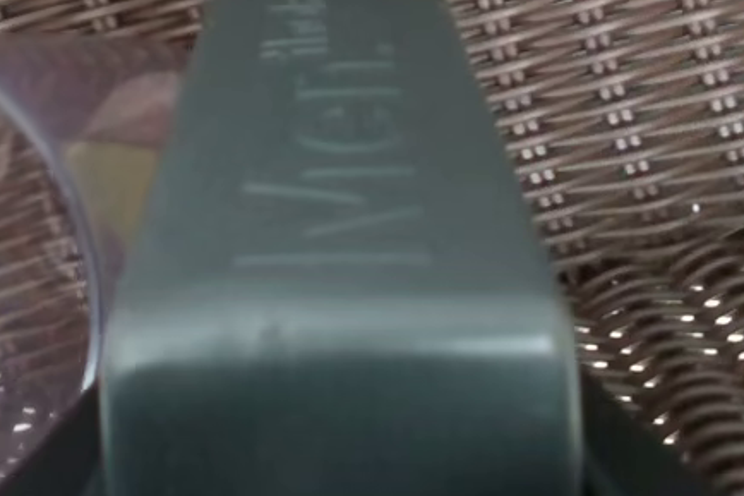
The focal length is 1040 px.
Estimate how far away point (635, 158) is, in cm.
23.3
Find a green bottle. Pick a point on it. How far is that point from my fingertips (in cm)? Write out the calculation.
Where the fingertips would meet: at (338, 374), depth: about 12.4 cm
Green bottle: at (335, 270), depth: about 8.0 cm
Ahead = object depth - fingertip depth = 8.0 - 12.4 = -4.4 cm
Right of the fingertips: about -0.1 cm
Down from the fingertips: about -1.9 cm
Straight-line distance = sqrt(ahead^2 + right^2 + down^2) = sqrt((-4.4)^2 + (-0.1)^2 + (-1.9)^2) = 4.8 cm
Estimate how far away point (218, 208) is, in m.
0.089
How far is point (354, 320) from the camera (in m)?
0.076
